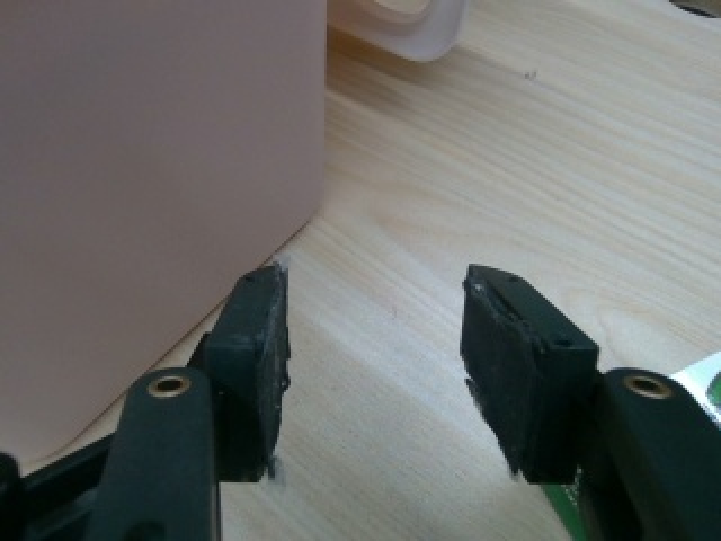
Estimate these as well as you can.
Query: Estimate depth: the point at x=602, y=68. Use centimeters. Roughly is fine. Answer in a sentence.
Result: The point at x=602, y=68 lies at roughly 27 cm from the camera.
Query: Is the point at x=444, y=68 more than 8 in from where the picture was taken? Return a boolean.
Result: true
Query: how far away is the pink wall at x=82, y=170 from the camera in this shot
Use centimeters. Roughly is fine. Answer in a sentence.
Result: The distance between the lens and the pink wall at x=82, y=170 is 10 cm.
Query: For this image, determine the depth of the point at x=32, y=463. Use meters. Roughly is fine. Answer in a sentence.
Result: Seen from the camera, the point at x=32, y=463 lies at a depth of 0.13 m.
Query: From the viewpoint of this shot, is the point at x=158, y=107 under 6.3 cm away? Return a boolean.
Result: false
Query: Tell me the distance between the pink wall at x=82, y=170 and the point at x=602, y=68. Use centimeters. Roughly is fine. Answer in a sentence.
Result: Between the pink wall at x=82, y=170 and the point at x=602, y=68, the distance is 27 cm.
